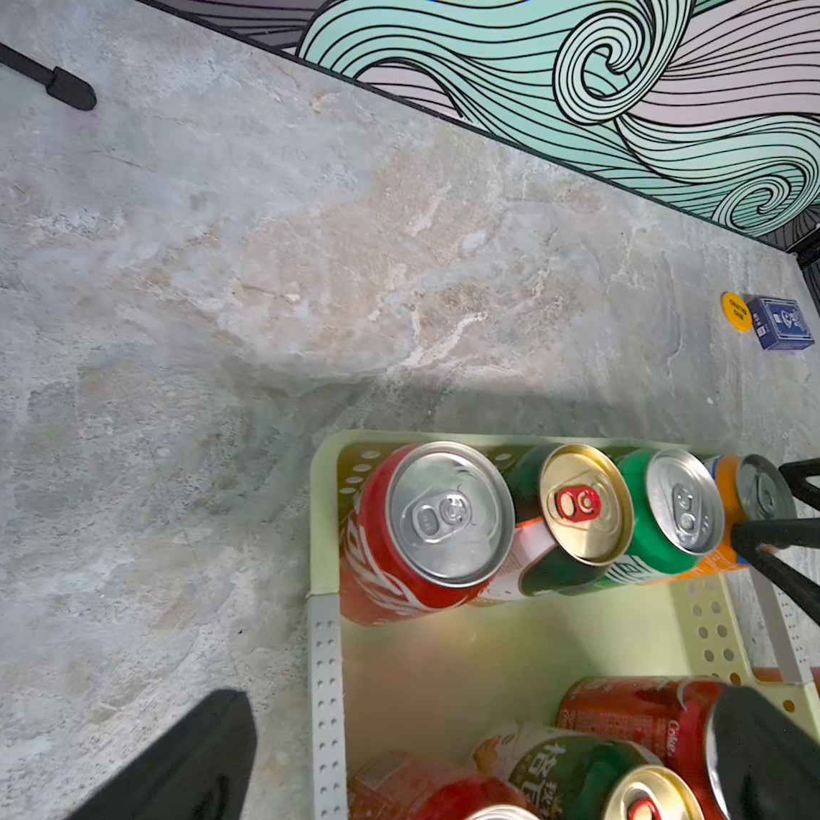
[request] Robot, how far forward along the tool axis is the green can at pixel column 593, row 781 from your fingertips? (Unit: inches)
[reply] Roughly 1.8 in ahead of the tips.
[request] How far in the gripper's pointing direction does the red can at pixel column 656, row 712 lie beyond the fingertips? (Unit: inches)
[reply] 3.4 in along the approach axis.
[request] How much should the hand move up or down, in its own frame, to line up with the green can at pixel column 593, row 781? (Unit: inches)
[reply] Move the gripper 4.0 in down.
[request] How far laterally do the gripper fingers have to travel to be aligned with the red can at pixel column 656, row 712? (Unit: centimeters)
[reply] Should be 8.3 cm right.
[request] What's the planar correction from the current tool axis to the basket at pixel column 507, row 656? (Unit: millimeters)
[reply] Shift 16 mm right and 159 mm down.
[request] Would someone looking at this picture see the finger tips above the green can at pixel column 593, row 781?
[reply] Yes.
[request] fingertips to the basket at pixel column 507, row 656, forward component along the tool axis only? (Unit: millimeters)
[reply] Something like 147 mm.
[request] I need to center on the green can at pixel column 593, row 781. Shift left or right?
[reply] The green can at pixel column 593, row 781? right.
